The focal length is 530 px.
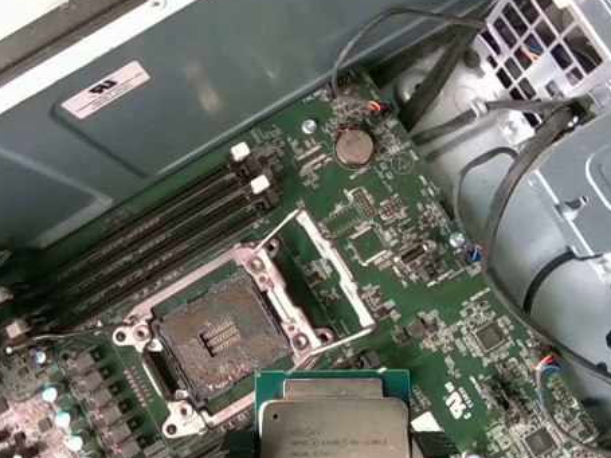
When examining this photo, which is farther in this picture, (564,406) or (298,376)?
(564,406)

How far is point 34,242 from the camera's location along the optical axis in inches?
11.29

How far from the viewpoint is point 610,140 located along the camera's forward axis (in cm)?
20.8

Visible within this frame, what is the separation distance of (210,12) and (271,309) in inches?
6.19

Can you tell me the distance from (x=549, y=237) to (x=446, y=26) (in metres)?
0.14

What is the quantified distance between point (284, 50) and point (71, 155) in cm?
10.1

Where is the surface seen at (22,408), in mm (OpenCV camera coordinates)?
(-152, 97, 281)

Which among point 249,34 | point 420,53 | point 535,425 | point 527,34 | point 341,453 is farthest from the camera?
point 420,53

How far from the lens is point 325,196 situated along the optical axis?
291 mm

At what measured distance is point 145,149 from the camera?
251mm

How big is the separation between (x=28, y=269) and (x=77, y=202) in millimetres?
57

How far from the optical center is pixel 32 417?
0.28m

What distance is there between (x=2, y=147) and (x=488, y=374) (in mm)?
247

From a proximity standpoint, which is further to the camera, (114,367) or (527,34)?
(114,367)

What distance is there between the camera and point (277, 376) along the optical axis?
14.7 centimetres

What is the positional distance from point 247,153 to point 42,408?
0.578 ft

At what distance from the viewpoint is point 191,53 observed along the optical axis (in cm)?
19.2

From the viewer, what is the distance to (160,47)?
0.578ft

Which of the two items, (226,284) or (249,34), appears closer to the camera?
(249,34)

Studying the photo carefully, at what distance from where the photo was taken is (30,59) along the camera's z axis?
0.15 meters

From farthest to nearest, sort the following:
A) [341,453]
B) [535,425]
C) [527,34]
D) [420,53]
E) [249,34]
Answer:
[420,53]
[535,425]
[527,34]
[249,34]
[341,453]

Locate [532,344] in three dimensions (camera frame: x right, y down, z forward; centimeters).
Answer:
(11.9, 6.1, 28.0)

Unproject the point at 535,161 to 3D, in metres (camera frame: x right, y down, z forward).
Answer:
(0.092, -0.027, 0.215)
